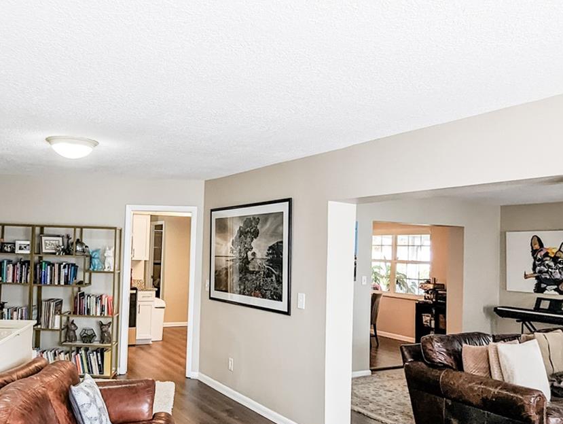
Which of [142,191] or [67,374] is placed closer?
[67,374]

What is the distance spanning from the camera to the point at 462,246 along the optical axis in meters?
7.92

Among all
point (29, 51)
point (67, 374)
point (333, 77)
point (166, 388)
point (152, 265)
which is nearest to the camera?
point (29, 51)

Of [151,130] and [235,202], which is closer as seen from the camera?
[151,130]

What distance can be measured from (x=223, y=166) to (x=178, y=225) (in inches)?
219

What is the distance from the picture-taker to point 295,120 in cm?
339

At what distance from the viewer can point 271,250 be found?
5094 mm

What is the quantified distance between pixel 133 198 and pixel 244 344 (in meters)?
2.21

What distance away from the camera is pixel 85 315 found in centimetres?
571

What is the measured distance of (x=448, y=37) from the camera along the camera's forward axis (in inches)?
83.8

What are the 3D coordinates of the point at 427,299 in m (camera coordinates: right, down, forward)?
(2.40, 1.50, 9.36)

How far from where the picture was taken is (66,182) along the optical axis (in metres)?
5.95

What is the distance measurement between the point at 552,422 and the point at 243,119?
10.3ft

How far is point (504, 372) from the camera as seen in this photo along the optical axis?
182 inches

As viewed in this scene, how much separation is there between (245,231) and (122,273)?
1.67 m

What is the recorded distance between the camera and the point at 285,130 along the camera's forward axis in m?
3.64

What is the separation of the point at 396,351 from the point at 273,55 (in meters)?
7.59

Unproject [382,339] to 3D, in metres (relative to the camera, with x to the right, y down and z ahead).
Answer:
(1.80, 2.40, 10.12)

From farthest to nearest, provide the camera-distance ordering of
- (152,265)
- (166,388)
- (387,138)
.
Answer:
(152,265)
(166,388)
(387,138)

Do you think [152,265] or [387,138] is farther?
[152,265]

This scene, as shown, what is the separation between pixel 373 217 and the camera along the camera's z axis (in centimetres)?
708

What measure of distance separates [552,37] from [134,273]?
879cm

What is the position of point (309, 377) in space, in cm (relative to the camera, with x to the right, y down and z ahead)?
(21, 142, 451)
